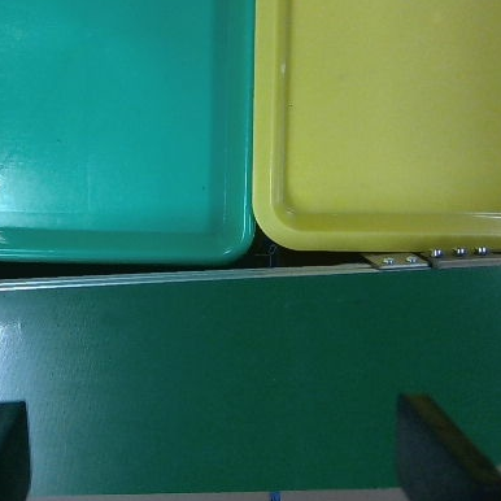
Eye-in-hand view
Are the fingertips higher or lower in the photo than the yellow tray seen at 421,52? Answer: lower
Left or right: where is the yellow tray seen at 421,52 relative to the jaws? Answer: right
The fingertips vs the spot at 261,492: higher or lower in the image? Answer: higher
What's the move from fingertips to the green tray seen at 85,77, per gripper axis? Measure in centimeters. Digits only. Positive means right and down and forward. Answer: [-7.2, -11.2, 30.9]
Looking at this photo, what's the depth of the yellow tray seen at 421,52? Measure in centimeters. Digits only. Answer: 43.9
